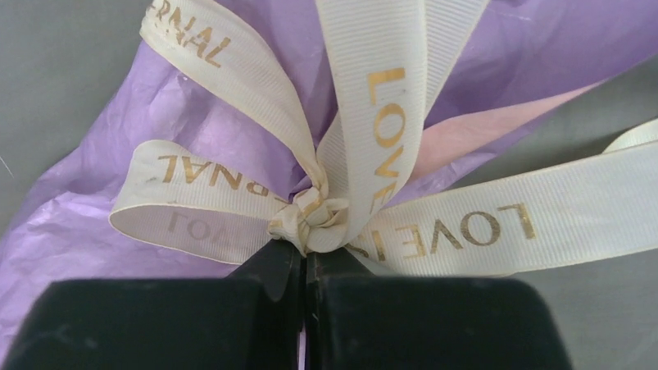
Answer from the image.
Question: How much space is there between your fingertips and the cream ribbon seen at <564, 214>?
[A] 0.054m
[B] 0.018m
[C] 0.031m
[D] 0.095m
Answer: [D] 0.095m

